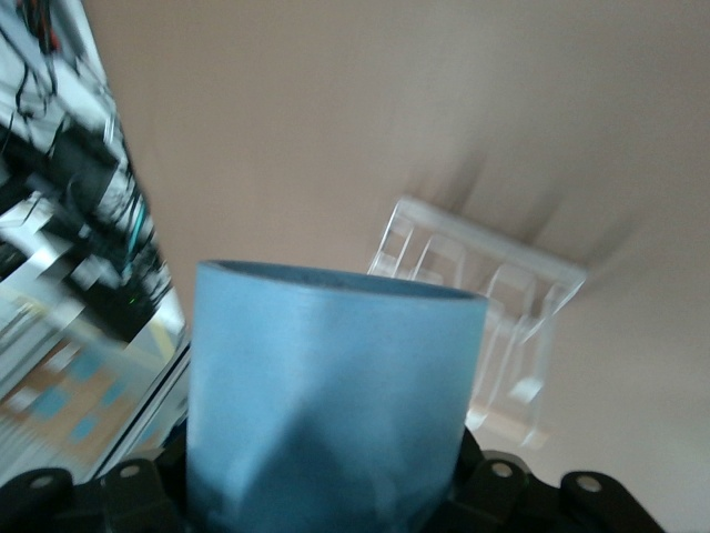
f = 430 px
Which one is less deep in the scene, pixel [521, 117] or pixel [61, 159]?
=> pixel [521, 117]
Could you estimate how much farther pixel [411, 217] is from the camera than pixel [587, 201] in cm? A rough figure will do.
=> 10 centimeters
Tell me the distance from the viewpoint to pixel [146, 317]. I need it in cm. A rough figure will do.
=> 105 centimeters
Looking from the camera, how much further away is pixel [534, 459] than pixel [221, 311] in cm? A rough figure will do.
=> 73 centimeters
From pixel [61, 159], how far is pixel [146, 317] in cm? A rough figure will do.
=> 46 centimeters
